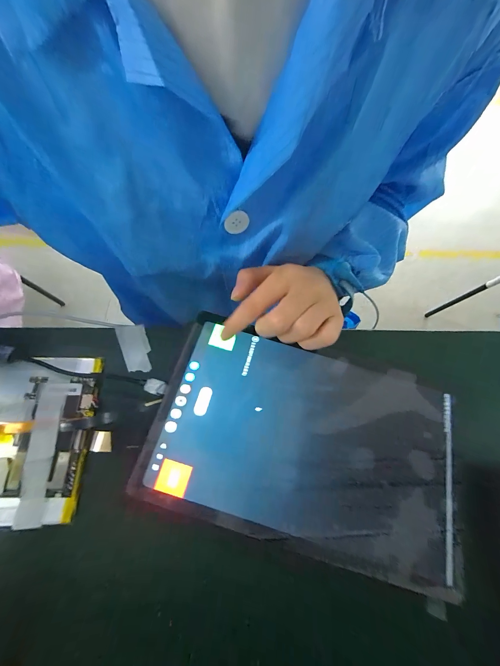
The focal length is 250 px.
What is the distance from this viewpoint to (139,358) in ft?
0.796

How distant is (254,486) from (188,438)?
62mm

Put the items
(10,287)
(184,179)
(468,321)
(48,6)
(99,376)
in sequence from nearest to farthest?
(48,6) < (184,179) < (99,376) < (10,287) < (468,321)

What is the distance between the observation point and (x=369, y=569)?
177 millimetres

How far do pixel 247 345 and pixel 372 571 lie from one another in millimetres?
183

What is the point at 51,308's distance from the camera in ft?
3.254

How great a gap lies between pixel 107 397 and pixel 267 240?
0.643 feet

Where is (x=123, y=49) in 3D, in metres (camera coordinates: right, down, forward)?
(-0.056, -0.126, 0.113)

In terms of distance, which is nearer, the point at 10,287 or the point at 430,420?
the point at 430,420

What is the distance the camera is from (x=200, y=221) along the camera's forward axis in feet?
0.677

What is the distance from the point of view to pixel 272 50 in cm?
12.2

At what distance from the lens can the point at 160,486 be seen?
7.20 inches

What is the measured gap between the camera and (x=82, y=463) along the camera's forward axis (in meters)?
0.209

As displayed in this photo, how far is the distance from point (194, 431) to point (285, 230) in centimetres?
17.0

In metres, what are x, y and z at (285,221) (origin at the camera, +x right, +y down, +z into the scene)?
(0.027, -0.083, 0.189)

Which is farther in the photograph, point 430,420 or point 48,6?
point 430,420

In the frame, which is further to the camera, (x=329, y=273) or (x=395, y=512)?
(x=329, y=273)

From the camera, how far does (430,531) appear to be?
18.4cm

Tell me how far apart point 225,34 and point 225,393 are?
0.687ft

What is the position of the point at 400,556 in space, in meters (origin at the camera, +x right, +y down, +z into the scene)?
(0.104, 0.155, 0.176)

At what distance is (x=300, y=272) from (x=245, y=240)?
5.8 centimetres

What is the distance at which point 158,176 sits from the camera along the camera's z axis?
17.8cm

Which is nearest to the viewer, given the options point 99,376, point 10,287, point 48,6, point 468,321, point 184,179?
point 48,6
